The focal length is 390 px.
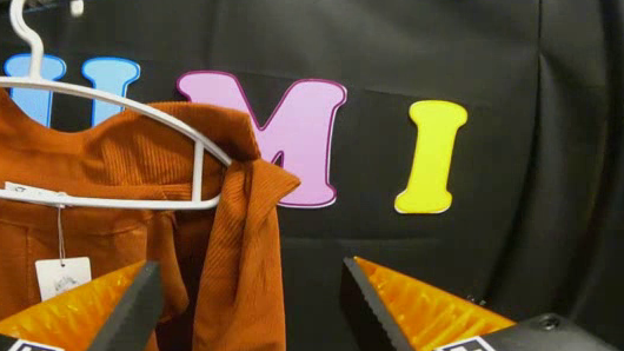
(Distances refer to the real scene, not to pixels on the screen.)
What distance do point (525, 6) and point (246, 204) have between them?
1.057m

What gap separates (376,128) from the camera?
2.652 ft

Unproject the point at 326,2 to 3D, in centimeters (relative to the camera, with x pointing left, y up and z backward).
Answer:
(-4.4, 43.0, -75.8)

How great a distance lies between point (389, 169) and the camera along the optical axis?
2.718 feet

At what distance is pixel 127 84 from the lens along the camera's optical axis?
2.199 feet

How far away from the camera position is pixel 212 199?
308 millimetres

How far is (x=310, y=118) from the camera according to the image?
760 mm

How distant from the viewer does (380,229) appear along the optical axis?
847mm

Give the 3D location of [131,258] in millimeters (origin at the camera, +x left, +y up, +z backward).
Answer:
(150, -89, -293)

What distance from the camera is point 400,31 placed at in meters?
0.809

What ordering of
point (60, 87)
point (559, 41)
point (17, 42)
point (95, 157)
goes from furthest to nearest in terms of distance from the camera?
point (559, 41)
point (17, 42)
point (95, 157)
point (60, 87)

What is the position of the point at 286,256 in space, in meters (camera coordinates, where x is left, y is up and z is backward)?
(0.049, -0.200, -0.802)

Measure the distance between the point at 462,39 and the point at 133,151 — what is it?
85.8 cm

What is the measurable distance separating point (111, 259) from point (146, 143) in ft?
0.406

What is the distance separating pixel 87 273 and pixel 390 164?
0.668 meters

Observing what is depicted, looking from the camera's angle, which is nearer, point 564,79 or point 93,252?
point 93,252

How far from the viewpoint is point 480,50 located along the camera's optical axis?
0.862 m

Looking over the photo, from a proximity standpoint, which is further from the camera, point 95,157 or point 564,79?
point 564,79

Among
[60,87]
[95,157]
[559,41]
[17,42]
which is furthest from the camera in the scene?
[559,41]

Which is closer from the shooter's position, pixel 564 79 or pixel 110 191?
pixel 110 191

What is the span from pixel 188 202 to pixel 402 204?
0.633 m

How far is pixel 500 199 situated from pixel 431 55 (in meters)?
0.468

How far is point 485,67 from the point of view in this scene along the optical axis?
2.847 feet
